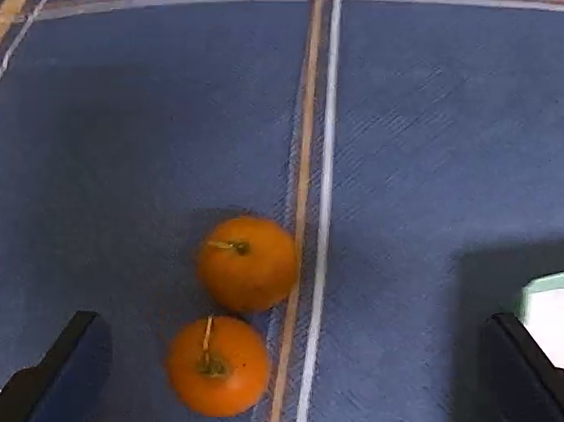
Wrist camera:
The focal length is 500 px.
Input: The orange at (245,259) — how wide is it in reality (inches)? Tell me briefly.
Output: Looks like 1.4 in.
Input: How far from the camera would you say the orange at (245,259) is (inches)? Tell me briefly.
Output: Its depth is about 6.7 in.
